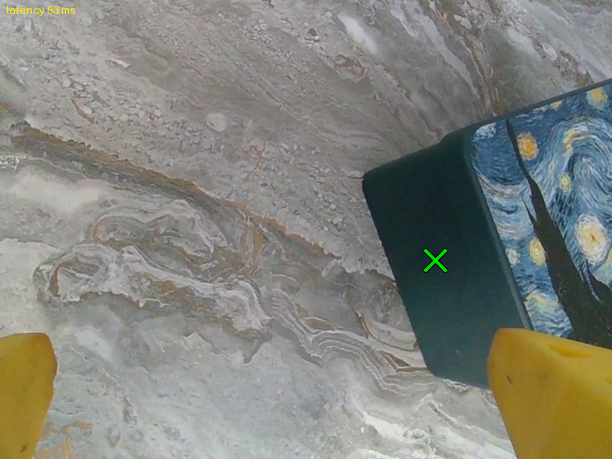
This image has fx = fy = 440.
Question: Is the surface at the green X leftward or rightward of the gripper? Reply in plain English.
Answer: Compared with the jaws, the surface at the green X is off to the right.

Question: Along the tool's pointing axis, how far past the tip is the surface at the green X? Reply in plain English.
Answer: Projected onto the approach axis, the distance from the fingertips to the surface at the green X comes to 107 millimeters.

